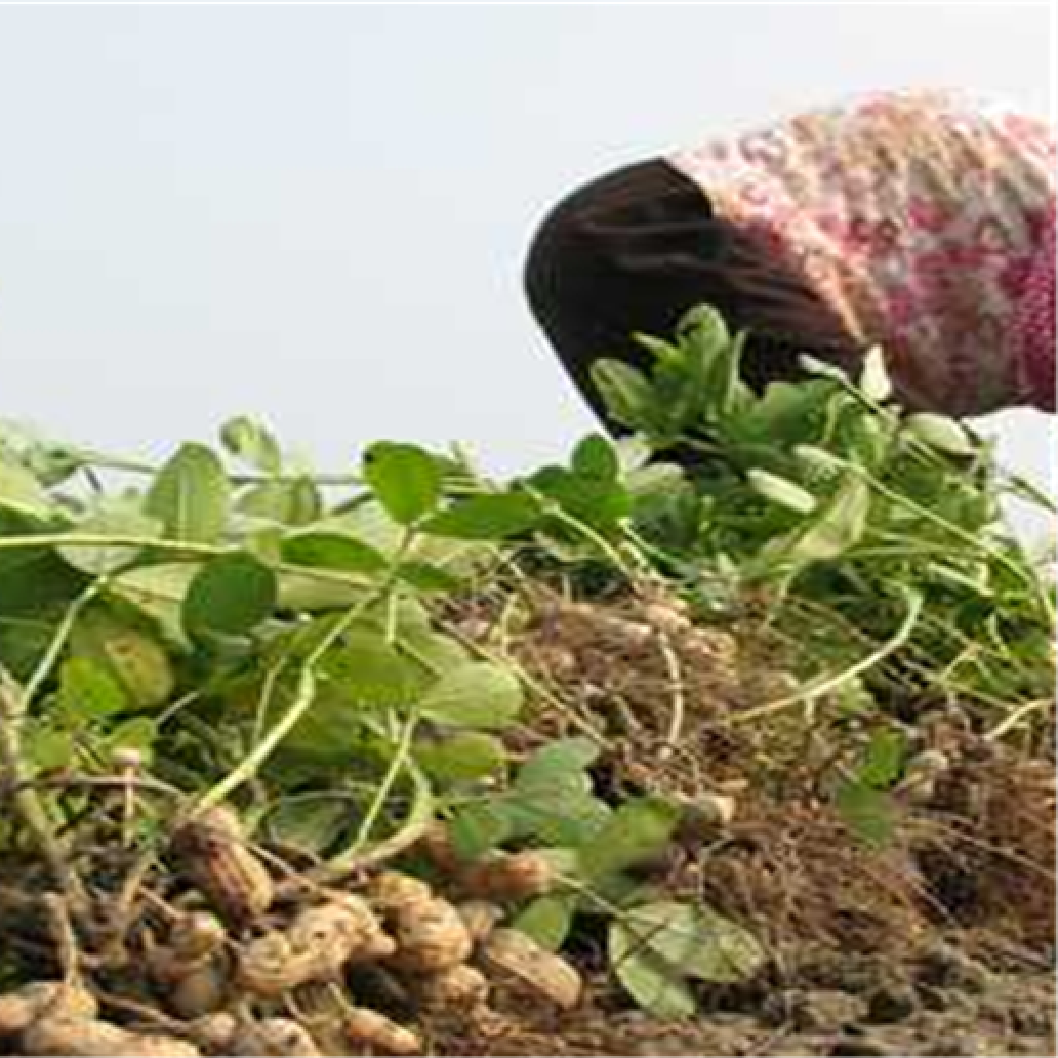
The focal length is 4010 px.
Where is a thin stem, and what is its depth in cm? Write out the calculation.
Location: (841, 673)
Opposite edges: (722, 722), (923, 603)
Size in pixels = sqrt((923 - 722)^2 + (722 - 603)^2) = 234 px
Real size: about 7.4 cm
Depth = focal length * real size / size in pixels = 4010 * 7.4 / 234 = 126.8 cm
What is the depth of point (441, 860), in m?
1.11
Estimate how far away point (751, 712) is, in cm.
124.9
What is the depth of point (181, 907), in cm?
101.4
